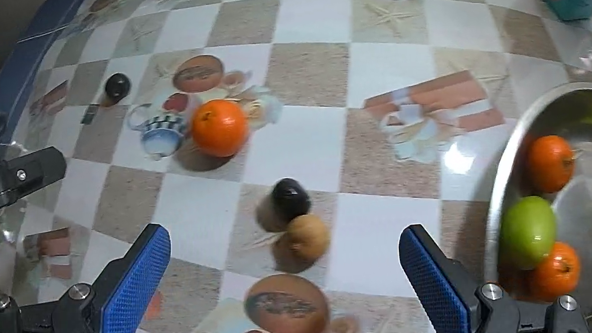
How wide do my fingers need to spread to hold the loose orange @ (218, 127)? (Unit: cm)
Around 3.9 cm, I'd say.
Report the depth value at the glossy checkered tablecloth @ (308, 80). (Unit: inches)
9.1 in.
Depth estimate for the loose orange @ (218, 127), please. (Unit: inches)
Roughly 7.7 in from the viewpoint.
